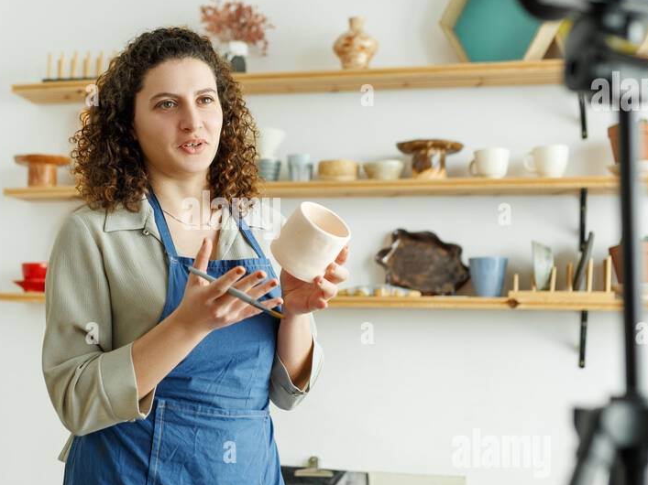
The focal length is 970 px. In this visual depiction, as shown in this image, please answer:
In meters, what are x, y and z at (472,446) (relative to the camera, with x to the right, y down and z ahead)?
(0.45, 0.63, 3.01)

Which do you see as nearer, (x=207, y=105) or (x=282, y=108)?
(x=207, y=105)

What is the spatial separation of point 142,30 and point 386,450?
1.62 meters

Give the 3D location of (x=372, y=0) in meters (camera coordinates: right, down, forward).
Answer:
(0.15, -0.78, 3.17)

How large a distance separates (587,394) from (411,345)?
54cm

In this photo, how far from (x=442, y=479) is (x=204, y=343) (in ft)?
5.03

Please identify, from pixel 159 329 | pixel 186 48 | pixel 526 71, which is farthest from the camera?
pixel 526 71

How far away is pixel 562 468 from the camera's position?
2960 mm

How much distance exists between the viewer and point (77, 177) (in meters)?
1.93

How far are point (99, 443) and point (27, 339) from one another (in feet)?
5.42

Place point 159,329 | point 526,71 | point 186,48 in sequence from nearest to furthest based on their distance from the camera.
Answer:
1. point 159,329
2. point 186,48
3. point 526,71

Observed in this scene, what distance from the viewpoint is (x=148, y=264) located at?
5.62ft

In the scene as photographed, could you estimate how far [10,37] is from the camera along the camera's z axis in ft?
10.8

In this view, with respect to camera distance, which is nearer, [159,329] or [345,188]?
[159,329]

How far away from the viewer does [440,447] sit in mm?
3023

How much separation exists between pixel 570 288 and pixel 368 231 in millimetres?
633

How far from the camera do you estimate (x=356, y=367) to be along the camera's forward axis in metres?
3.08

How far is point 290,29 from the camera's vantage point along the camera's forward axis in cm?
319

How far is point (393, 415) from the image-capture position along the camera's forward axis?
305 cm

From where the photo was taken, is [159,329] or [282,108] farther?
[282,108]

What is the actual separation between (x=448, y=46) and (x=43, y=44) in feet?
4.50

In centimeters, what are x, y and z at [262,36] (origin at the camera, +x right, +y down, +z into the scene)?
(-20, -66, 311)

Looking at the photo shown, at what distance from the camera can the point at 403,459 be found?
9.96 feet
